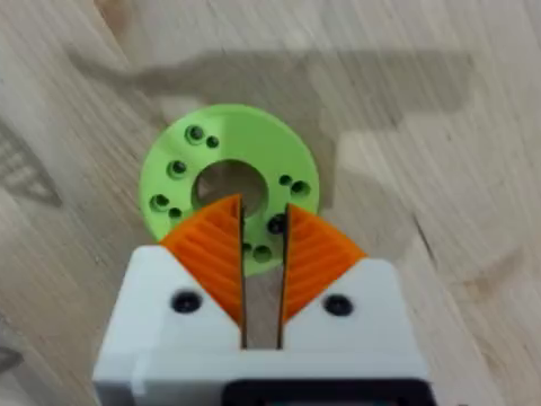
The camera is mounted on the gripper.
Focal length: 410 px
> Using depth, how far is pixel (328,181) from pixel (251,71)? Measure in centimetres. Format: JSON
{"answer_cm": 7.1}
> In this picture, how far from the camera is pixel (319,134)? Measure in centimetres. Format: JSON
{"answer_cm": 22.3}
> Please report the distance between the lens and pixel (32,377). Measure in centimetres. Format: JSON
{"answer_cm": 24.0}
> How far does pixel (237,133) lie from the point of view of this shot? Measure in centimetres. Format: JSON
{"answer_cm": 20.1}
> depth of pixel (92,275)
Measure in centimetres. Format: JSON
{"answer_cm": 22.9}
